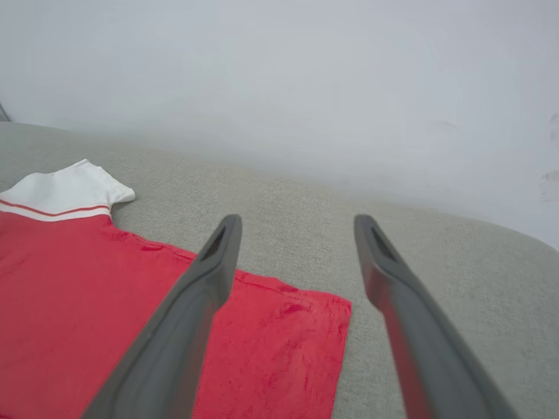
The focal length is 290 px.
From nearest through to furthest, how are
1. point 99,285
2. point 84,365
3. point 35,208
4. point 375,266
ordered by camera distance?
point 375,266 → point 84,365 → point 99,285 → point 35,208

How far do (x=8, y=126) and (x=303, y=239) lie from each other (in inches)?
24.76

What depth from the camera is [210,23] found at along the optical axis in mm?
494

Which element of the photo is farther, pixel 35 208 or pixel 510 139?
pixel 510 139

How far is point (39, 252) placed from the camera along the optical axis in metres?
0.299

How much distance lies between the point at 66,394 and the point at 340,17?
540 mm

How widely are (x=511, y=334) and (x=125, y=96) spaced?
0.796m

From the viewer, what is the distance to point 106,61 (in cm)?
61.9

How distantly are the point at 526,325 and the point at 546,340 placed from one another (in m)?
0.020

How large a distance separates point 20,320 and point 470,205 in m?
0.659

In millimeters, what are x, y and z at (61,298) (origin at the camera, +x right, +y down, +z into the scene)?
(-197, 80, 261)

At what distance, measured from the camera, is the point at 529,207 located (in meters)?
0.485

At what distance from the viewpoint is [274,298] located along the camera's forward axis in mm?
266

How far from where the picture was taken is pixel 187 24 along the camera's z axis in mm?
510

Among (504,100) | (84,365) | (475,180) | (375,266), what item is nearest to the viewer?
(375,266)

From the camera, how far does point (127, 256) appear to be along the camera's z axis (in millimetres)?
297

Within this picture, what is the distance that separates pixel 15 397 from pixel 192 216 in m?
0.214

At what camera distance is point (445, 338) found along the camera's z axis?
0.060 meters

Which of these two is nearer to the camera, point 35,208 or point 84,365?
point 84,365

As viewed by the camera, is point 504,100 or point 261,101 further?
point 261,101

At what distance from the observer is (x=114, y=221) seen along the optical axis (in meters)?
0.339

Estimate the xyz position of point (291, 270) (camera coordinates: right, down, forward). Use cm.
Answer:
(1.2, 6.2, 29.2)

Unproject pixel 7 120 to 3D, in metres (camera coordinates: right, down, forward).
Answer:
(-0.864, -0.283, 0.897)
